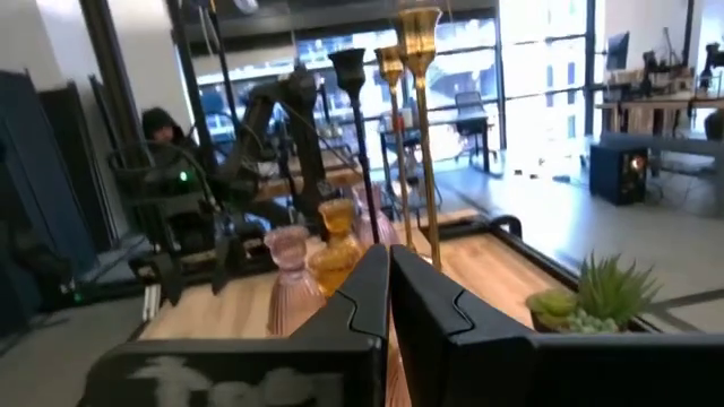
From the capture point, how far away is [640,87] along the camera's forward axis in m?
3.40

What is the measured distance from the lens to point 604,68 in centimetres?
415.7

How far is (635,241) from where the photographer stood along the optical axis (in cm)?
248.7

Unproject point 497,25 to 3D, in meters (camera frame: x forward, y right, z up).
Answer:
(4.693, 1.760, 2.253)

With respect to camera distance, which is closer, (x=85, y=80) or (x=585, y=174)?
(x=85, y=80)

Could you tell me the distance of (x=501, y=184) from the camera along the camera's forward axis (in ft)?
14.09

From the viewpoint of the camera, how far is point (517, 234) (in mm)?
832

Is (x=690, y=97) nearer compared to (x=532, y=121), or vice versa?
(x=690, y=97)

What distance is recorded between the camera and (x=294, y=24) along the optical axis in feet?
13.88

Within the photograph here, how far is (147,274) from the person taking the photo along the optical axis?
0.52 meters

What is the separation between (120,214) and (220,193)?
155.07 inches

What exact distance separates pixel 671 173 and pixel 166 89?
14.287 ft

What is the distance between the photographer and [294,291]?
32.4 cm

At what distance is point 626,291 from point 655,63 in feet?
13.51

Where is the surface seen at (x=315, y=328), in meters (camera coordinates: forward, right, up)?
(0.061, -0.007, -0.021)

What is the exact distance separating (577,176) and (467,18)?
93.83 inches

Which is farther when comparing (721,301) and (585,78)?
(585,78)

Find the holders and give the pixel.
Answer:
(423, 114)
